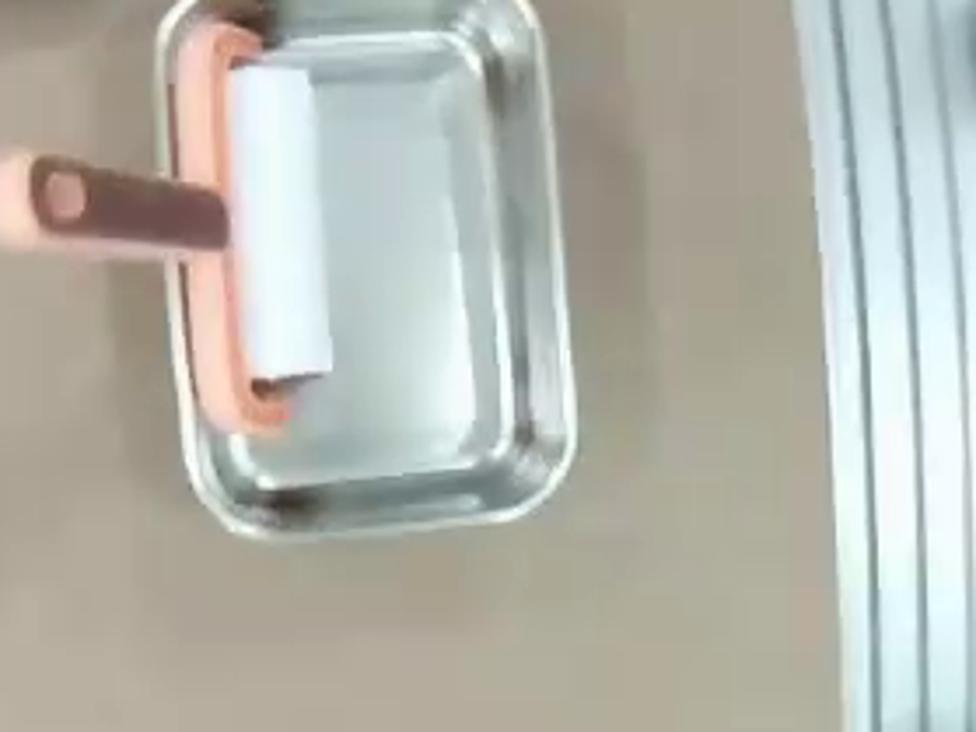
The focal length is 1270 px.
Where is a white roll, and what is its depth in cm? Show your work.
Position in the image: (267, 106)
Edge pixels: (266, 63), (288, 381)
Size in the image = √((288 - 266)² + (381 - 63)²) = 319 px
Real size ≈ 10.4 cm
Depth = focal length × real size / size in the image = 1270 × 10.4 / 319 = 41.4 cm
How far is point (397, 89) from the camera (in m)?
0.445
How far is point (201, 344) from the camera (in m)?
0.398
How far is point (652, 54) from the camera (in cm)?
45.8
